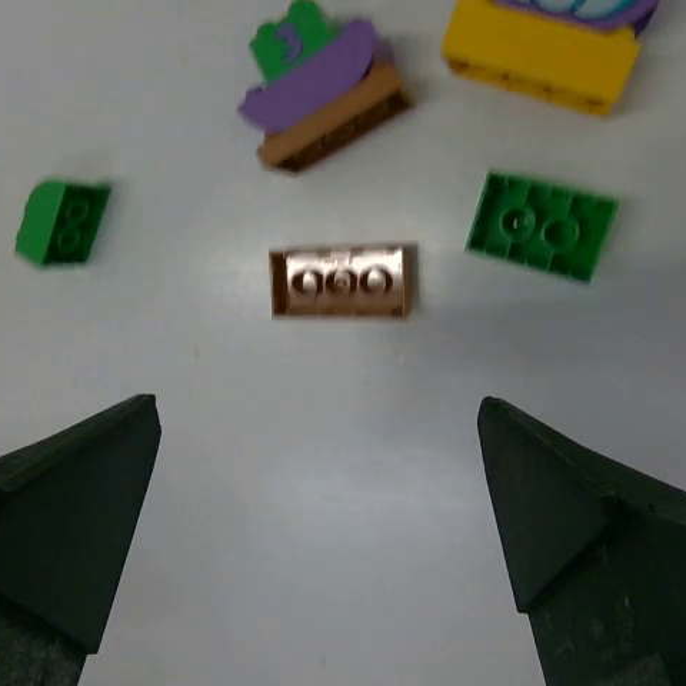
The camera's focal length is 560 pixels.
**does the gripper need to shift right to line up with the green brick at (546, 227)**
Yes.

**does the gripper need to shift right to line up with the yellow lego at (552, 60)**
Yes.

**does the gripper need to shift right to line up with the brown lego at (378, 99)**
Yes.

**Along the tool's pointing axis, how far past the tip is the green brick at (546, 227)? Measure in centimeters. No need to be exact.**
About 9 centimeters.

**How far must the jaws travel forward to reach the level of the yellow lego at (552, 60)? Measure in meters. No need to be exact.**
About 0.11 meters.

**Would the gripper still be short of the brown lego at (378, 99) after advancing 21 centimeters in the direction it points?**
No.

